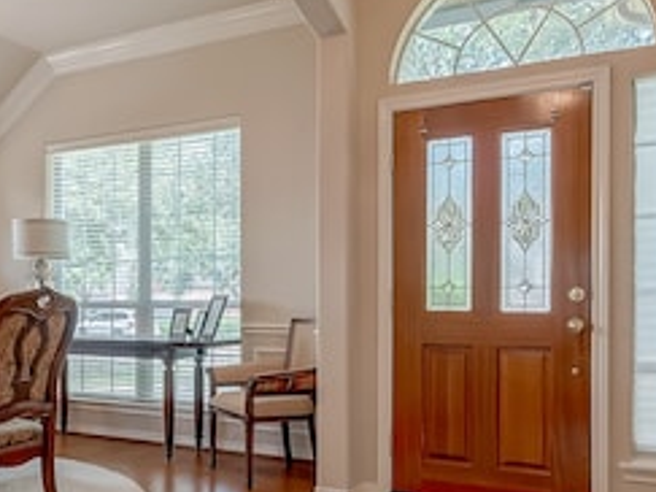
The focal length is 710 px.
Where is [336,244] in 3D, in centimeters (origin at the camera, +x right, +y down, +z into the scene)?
(1, 1, 378)

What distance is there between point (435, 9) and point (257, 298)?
201 centimetres

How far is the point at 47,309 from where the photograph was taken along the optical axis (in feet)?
9.94

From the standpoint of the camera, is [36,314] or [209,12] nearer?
[36,314]

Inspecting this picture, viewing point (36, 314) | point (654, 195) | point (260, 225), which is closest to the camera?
point (36, 314)

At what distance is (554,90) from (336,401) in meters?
1.81

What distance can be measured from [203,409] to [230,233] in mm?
1247

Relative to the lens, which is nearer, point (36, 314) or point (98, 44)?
point (36, 314)

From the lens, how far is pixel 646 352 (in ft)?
11.5

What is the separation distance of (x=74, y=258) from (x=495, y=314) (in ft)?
10.9

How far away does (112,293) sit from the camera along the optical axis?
5286 mm

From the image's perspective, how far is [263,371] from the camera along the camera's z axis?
423cm

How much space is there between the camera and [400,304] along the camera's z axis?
12.6ft

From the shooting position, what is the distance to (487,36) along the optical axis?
12.8 ft

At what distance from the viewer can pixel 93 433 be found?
5.19 meters

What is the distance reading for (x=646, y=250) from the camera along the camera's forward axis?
3.54 metres

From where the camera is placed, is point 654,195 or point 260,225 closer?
point 654,195

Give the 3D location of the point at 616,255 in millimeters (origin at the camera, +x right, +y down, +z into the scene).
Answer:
(1268, 68, 3541)

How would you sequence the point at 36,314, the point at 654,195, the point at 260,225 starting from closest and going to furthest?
the point at 36,314 → the point at 654,195 → the point at 260,225

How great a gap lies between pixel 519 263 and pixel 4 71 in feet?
13.7

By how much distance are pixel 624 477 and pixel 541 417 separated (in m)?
0.42

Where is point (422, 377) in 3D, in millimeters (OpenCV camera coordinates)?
(457, 692, 3778)

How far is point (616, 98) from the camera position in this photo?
361 centimetres
